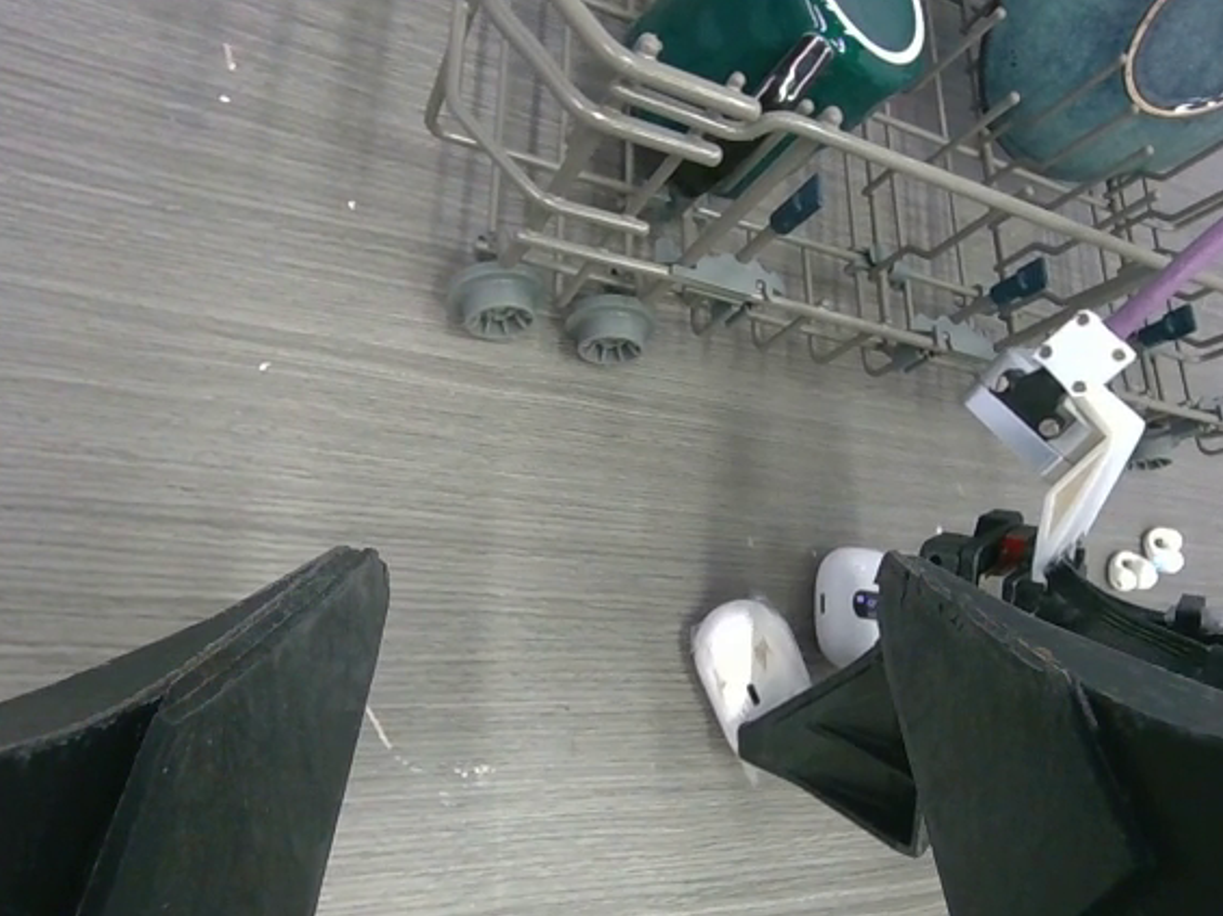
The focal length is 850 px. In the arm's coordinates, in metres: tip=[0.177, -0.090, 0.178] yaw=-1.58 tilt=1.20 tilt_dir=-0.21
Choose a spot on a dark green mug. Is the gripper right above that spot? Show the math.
Dark green mug: pixel (823, 27)
Where the gripper would land: (412, 646)
Error right in the image: about 0.090 m
Error up in the image: about 0.194 m
Image right, in the arm's axes = (cos(yaw), sin(yaw)) = (cos(-1.58), sin(-1.58)) = (-0.009, -1.000)
Image up, in the arm's axes = (-sin(yaw), cos(yaw)) = (1.000, -0.009)
Move = error right * image right + error up * image up = 0.090 * (-0.009, -1.000) + 0.194 * (1.000, -0.009) = (0.193, -0.092) m
Goal = tip + move = (0.177, -0.090) + (0.193, -0.092) = (0.370, -0.182) m
Length of the move = sqrt(0.193^2 + (-0.092)^2) = 0.214 m
Lined up (within 0.02 m)? 0.214 >= 0.02, so no
